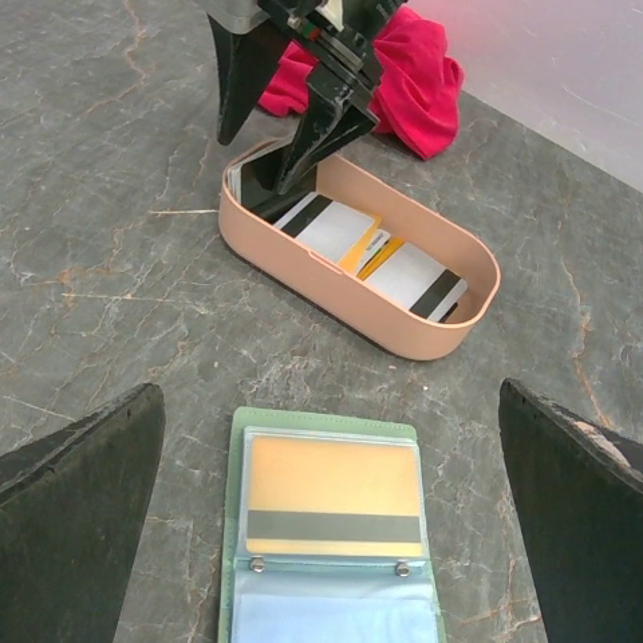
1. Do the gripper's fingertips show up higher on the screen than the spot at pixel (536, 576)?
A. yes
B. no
A
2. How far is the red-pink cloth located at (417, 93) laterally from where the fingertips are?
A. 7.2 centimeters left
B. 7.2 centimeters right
B
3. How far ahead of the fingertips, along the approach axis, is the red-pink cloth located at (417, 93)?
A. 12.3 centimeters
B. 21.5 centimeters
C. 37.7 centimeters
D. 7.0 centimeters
C
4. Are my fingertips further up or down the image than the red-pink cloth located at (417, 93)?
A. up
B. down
B
